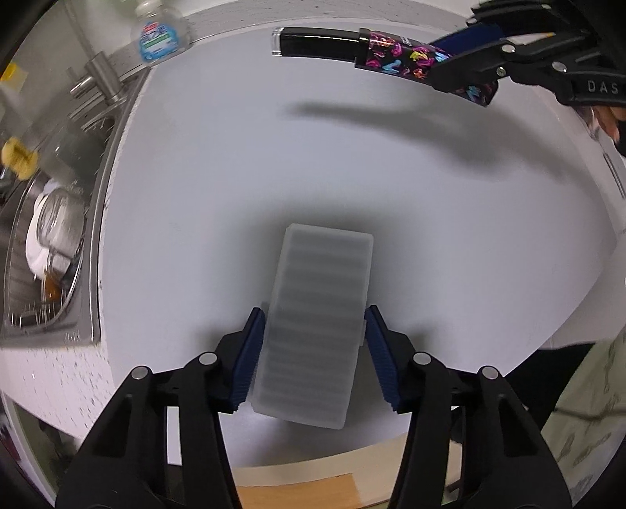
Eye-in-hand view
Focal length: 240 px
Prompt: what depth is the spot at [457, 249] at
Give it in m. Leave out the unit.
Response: 0.140

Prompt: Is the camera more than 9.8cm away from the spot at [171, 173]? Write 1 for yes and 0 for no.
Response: 1

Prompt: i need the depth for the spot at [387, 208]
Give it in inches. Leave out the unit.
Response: 5.8

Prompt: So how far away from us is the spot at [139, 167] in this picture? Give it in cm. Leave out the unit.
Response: 16.2

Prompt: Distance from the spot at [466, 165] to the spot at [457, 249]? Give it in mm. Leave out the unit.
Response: 81

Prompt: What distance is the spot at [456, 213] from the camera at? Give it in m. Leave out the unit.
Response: 0.147

